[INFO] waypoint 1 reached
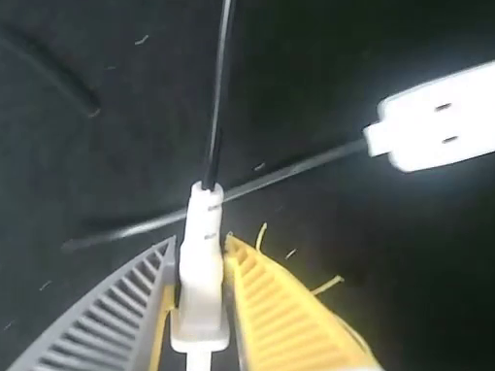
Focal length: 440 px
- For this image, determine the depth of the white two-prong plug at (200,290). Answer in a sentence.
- From the lens, the white two-prong plug at (200,290) is about 11.9 cm away.
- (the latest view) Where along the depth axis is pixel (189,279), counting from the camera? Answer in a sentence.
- From the lens, pixel (189,279) is about 11.9 cm away.
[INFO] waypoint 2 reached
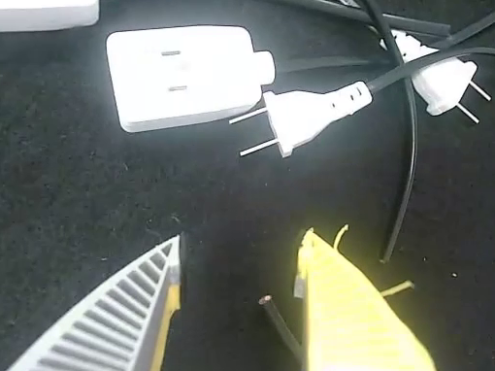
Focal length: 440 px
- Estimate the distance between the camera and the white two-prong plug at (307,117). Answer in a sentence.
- Relative to the camera, the white two-prong plug at (307,117) sits at a depth of 16.1 cm.
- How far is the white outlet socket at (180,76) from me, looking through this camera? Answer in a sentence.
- The distance between the lens and the white outlet socket at (180,76) is 14.6 cm.
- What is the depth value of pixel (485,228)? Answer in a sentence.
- The camera sees pixel (485,228) at a depth of 19.2 cm.
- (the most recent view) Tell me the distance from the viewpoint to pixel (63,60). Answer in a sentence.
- The distance from the camera to pixel (63,60) comes out to 15.7 cm.
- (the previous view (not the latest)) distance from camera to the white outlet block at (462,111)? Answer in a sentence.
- The range from the camera to the white outlet block at (462,111) is 16.5 cm.
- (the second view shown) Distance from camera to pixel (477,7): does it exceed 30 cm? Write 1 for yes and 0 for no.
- 0
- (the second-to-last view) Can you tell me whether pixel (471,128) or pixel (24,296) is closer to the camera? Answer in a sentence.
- When pixel (471,128) and pixel (24,296) are compared by distance to the camera, the closer is pixel (471,128).
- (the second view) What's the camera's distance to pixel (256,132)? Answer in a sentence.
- Relative to the camera, pixel (256,132) sits at a depth of 17.1 cm.
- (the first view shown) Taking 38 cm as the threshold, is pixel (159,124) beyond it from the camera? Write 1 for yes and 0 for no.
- 0
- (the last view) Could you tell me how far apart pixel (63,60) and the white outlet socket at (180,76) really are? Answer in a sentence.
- Pixel (63,60) and the white outlet socket at (180,76) sit about 4.6 cm from each other.
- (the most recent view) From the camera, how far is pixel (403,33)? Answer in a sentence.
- From where the picture was taken, pixel (403,33) is about 17.7 cm away.
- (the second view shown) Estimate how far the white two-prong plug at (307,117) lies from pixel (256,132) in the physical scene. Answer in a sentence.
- The straight-line distance between pixel (256,132) and the white two-prong plug at (307,117) is 2.1 cm.
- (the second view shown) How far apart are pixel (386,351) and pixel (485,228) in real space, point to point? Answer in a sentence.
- distance from pixel (386,351) to pixel (485,228) is roughly 13.0 cm
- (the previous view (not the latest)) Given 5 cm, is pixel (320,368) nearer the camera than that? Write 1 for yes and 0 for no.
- 0
